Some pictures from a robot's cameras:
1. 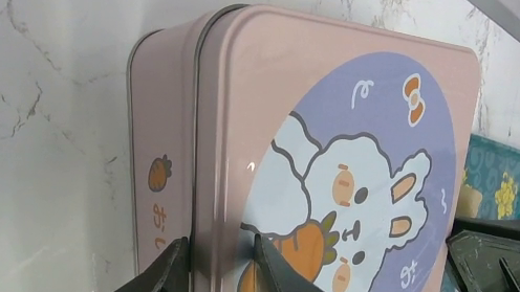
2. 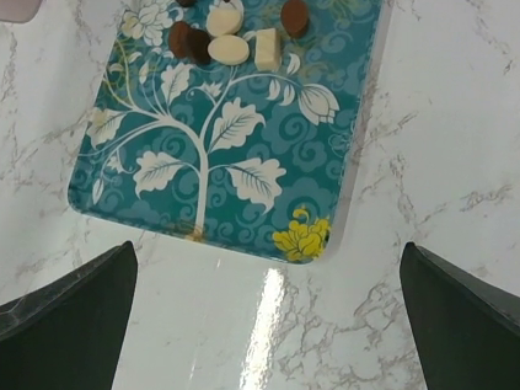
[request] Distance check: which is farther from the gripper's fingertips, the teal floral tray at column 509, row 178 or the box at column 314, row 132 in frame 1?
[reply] The teal floral tray.
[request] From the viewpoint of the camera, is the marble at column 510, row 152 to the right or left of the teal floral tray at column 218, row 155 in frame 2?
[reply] Right.
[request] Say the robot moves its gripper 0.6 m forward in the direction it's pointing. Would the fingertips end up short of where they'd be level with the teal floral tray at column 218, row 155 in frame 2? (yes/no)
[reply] No.
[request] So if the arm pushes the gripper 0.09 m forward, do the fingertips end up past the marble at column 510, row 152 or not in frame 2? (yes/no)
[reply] No.
